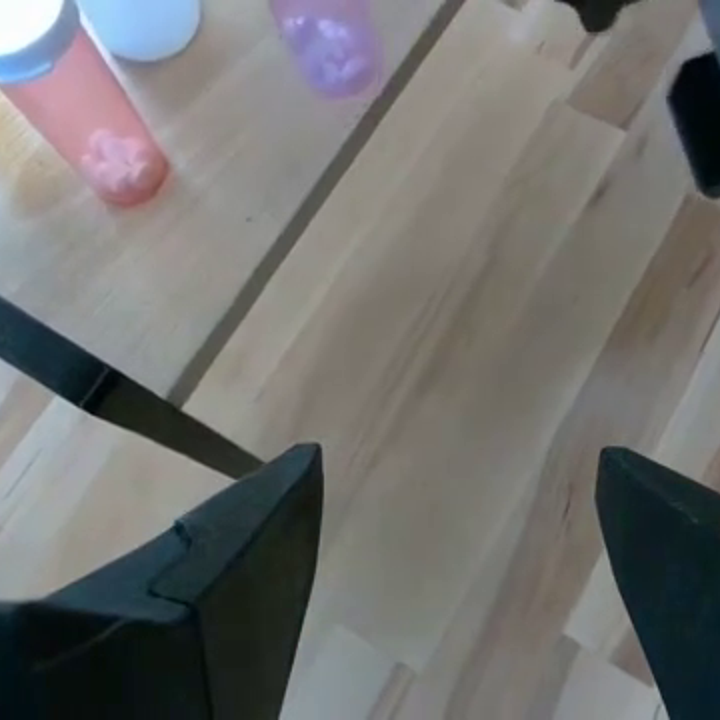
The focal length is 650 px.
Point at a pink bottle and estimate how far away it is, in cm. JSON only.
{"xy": [21, 41], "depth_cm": 12.9}
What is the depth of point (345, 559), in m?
0.299
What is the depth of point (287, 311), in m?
0.335
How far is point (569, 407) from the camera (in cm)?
31.6
